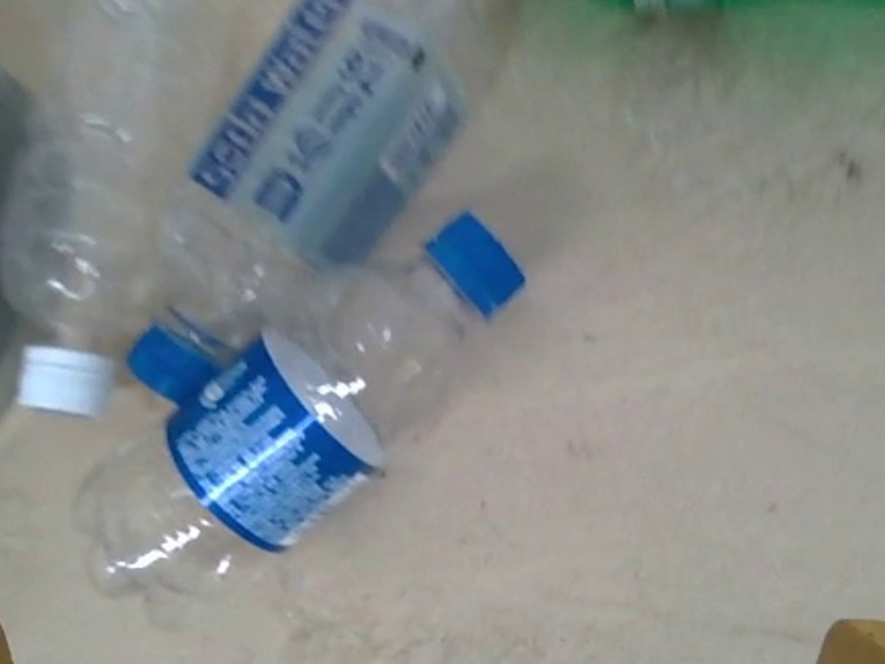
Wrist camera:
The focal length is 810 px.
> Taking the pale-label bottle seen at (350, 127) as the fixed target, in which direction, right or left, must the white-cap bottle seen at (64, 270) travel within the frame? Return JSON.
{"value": "right"}
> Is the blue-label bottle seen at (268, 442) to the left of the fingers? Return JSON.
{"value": true}
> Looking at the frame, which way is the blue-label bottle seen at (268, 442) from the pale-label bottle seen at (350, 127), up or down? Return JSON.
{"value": "down"}
